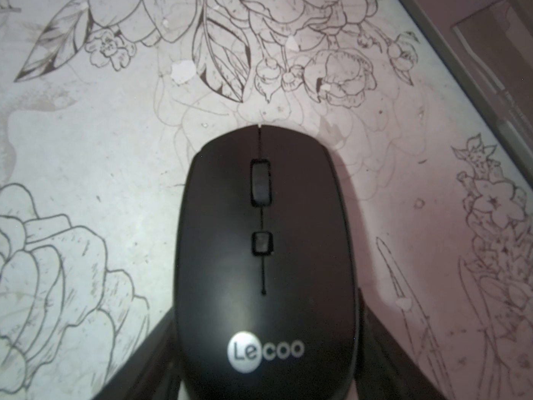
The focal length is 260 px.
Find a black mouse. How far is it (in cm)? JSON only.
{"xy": [267, 323], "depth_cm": 7.4}
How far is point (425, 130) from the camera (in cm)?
11.1
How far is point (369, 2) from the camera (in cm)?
12.3
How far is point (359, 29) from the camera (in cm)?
12.1
